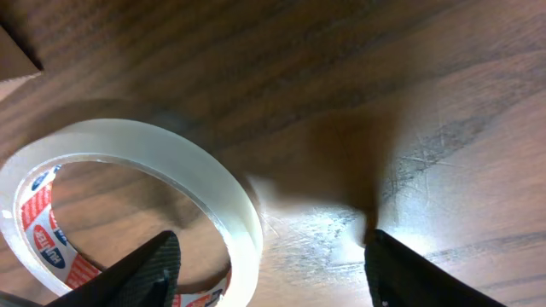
How far is point column 298, row 76 to point column 120, row 100?
[1] 8.2 centimeters
[2] 5.5 centimeters
[2]

How far away from the viewer does point column 531, row 150 sit?
[1] 11.1 centimeters
[2] 7.7 centimeters
[2]

Not the pixel distance, the real one: how far is point column 531, row 150 from point column 506, row 71 in centimetres?
2.6 centimeters

depth of point column 120, row 100
[1] 8.5 centimeters
[2] 17.1 centimeters
[1]

how far apart point column 158, row 134 and point column 82, row 105
[1] 2.8 centimeters
[2] 4.6 centimeters
[1]

Tell me the distance between the camera and point column 177, row 241.
[1] 45.8 centimeters
[2] 9.4 centimeters
[3] 16.0 centimeters
[4] 27.1 centimeters
[2]

What's the range from the camera to point column 298, row 76?
[1] 1.6 centimeters
[2] 7.6 centimeters
[3] 3.5 centimeters
[4] 0.8 centimeters
[2]

